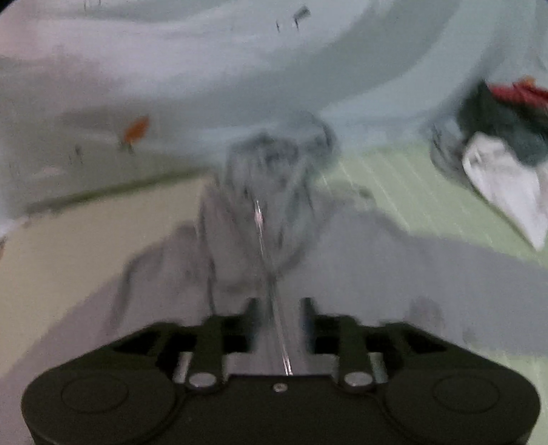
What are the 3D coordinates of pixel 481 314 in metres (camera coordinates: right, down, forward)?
(0.219, 0.094, 0.205)

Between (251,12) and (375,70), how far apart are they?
22.2cm

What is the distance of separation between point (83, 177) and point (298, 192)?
38.9 cm

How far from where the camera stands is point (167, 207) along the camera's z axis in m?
0.384

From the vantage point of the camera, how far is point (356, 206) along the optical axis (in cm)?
30.7

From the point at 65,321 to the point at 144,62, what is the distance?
359 millimetres

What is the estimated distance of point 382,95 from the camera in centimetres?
41.0

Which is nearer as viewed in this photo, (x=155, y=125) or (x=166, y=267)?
(x=166, y=267)

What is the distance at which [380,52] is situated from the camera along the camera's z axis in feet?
1.126

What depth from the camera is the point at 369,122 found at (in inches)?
17.61

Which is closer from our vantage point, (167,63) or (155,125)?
(167,63)

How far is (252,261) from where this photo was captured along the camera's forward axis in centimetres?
27.8

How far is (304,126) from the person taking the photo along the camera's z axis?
40.8 cm

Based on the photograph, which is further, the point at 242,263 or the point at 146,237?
the point at 146,237

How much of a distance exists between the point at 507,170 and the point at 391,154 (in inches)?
8.74

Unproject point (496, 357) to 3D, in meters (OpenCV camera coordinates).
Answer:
(0.219, 0.129, 0.167)

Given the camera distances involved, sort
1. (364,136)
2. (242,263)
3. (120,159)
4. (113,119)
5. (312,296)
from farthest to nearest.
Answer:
(364,136), (120,159), (113,119), (242,263), (312,296)

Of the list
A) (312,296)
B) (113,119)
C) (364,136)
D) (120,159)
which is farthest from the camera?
(364,136)

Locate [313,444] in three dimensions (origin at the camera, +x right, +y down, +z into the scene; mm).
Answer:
(7, 40, 36)

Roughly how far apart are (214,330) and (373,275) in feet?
0.674

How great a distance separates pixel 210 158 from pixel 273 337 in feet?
1.017

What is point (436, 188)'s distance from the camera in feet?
1.181

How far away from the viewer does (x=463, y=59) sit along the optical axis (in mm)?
349
